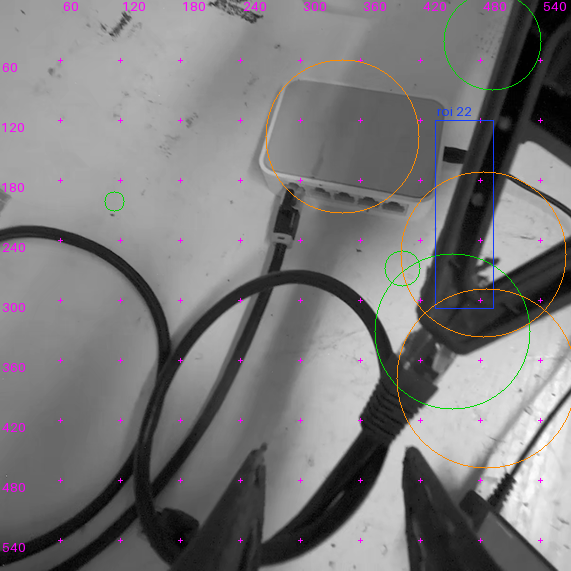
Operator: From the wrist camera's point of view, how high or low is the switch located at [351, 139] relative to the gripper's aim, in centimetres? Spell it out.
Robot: Up by seven centimetres
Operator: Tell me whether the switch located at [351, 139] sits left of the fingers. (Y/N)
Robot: N
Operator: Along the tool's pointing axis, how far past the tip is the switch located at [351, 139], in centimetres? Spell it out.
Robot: Fourteen centimetres
